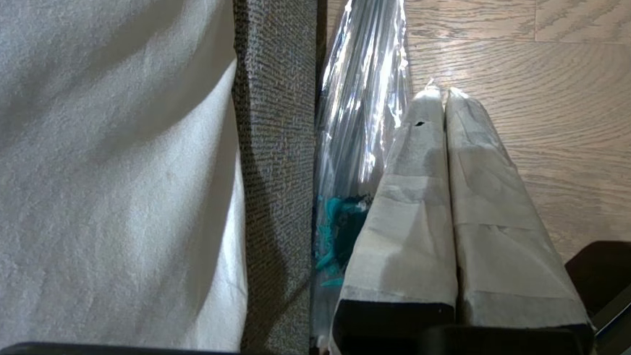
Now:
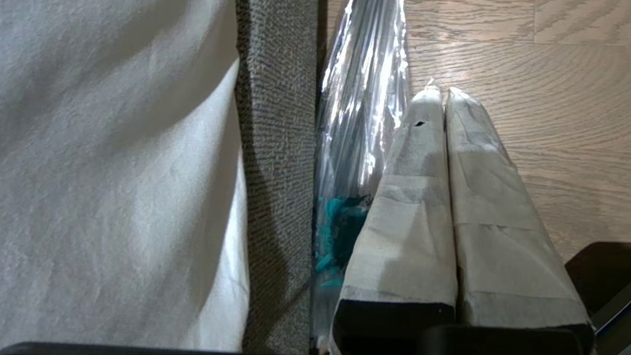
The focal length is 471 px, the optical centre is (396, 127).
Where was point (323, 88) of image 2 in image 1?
[323, 87]
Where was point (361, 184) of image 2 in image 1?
[361, 183]
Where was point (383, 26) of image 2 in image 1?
[383, 24]
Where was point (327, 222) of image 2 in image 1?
[327, 221]
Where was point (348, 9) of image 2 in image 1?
[348, 7]
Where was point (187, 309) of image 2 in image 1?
[184, 313]
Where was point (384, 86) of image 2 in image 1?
[384, 85]
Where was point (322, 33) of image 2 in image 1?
[321, 32]
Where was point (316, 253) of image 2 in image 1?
[316, 253]
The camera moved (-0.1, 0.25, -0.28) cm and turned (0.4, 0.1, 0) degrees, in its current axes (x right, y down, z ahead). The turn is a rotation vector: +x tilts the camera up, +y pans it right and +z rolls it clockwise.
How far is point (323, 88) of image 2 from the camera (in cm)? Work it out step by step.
Match in image 1: (323, 87)
Lens distortion: small
Without the rotation = (323, 87) rotated by (-0.4, -0.1, 0) degrees = (322, 90)
Disparity in y = 90 - 88 = 2 px, too small to triangulate
Estimated depth ≈ 56.3 cm
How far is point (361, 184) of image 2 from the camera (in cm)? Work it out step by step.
Match in image 1: (361, 183)
Lens distortion: small
Without the rotation = (361, 183) rotated by (-0.4, -0.1, 0) degrees = (360, 186)
Disparity in y = 186 - 184 = 2 px, too small to triangulate
Estimated depth ≈ 52.3 cm
